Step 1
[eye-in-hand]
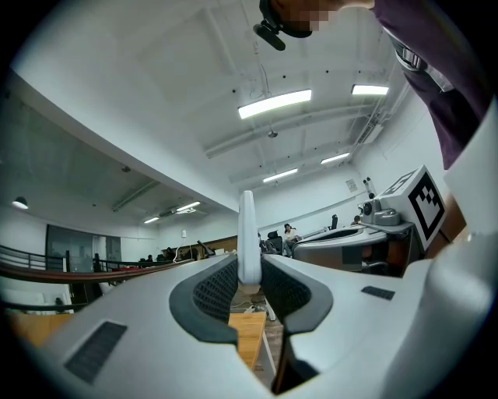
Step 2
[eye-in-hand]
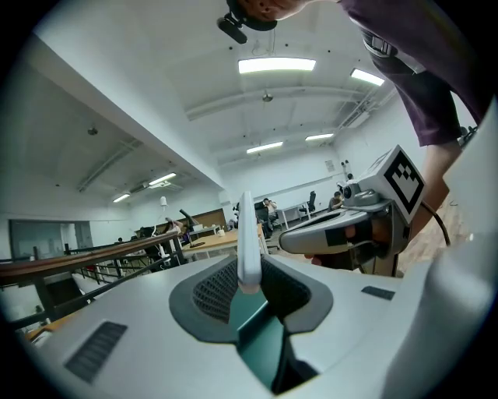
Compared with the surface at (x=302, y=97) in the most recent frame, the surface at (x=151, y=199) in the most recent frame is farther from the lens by 220 cm.
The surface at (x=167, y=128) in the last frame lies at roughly 143 cm from the camera.
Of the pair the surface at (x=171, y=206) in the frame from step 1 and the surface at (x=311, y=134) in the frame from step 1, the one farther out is the surface at (x=171, y=206) in the frame from step 1.
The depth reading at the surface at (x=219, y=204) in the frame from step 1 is 303 cm.
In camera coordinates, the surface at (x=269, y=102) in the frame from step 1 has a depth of 153 cm.
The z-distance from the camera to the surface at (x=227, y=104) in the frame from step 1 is 206 cm.
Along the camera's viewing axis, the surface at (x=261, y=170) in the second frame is 518 cm out.
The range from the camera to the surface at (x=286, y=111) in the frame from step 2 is 318 cm.
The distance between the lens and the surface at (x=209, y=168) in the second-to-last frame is 299 cm.
